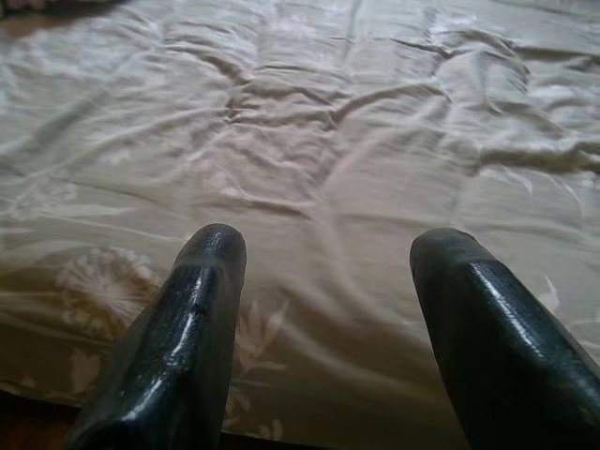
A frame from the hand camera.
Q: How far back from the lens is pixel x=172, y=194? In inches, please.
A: 14.7 inches.
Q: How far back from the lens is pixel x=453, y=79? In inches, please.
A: 22.4 inches.
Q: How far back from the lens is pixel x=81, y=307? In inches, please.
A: 12.5 inches.
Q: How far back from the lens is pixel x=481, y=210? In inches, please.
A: 15.9 inches.
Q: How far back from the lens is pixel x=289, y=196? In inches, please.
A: 15.3 inches.
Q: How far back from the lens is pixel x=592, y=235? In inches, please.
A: 15.6 inches.
